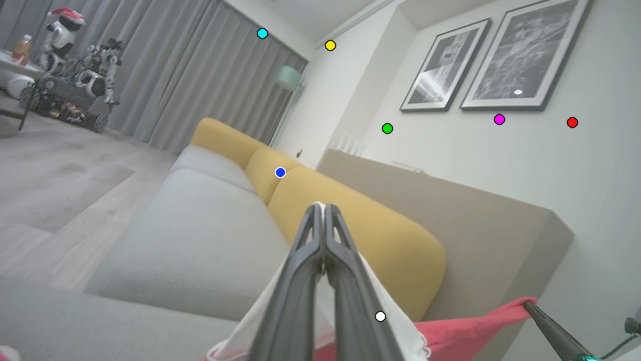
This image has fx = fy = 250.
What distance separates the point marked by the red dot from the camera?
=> I'd say 0.90 meters.
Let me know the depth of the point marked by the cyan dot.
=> Roughly 3.33 meters from the viewpoint.
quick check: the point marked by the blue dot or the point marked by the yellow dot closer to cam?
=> It's the point marked by the blue dot.
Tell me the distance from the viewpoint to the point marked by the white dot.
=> Estimated at 0.06 meters.
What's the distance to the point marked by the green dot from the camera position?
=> The camera is 1.88 meters from the point marked by the green dot.
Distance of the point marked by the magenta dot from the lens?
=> The point marked by the magenta dot sits about 1.15 meters away.
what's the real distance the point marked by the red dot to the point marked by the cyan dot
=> Straight line: 3.57 meters.
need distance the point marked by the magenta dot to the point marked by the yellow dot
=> Roughly 2.50 meters.
